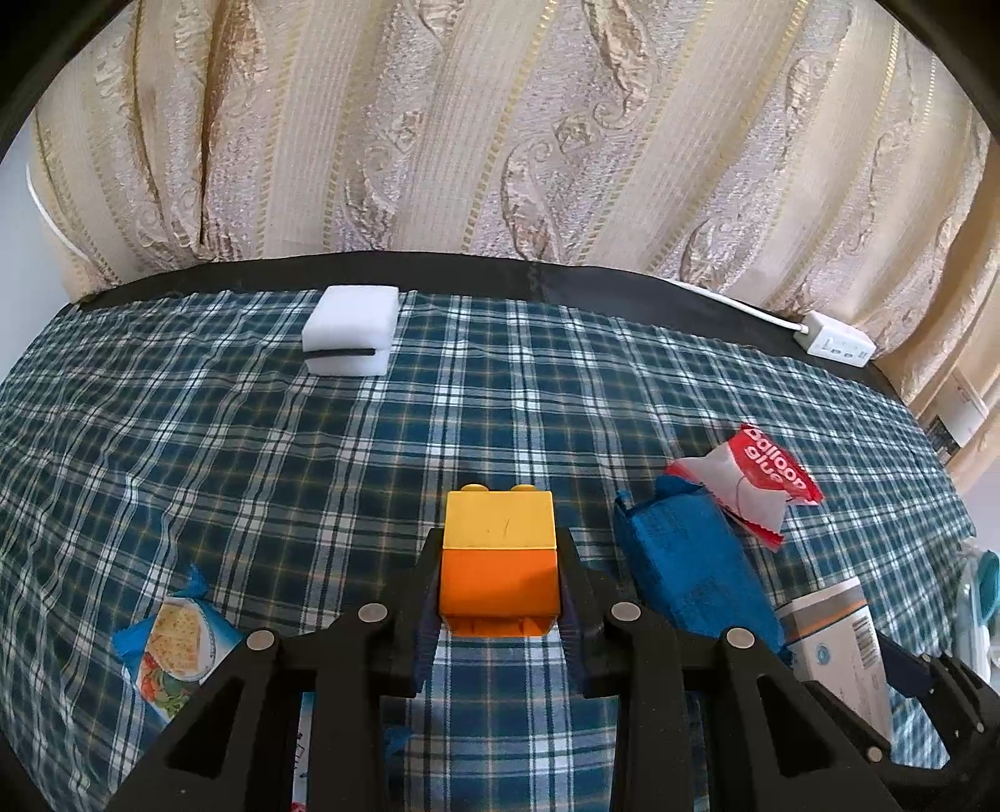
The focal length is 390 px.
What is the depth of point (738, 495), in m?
0.148
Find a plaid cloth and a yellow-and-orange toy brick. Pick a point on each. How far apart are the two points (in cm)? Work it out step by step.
Plaid cloth: at (297, 497), depth ≈ 13.9 cm
Yellow-and-orange toy brick: at (498, 556), depth ≈ 10.0 cm
Offset in the image plane ≈ 8.2 cm
Depth offset = 13.9 − 10.0 = 3.9 cm
Straight-line distance = √(offset in the image plane² + depth offset²) = √(8.2² + 3.9²) = 9.1 cm
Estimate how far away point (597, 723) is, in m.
0.099
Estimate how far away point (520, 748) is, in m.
0.092
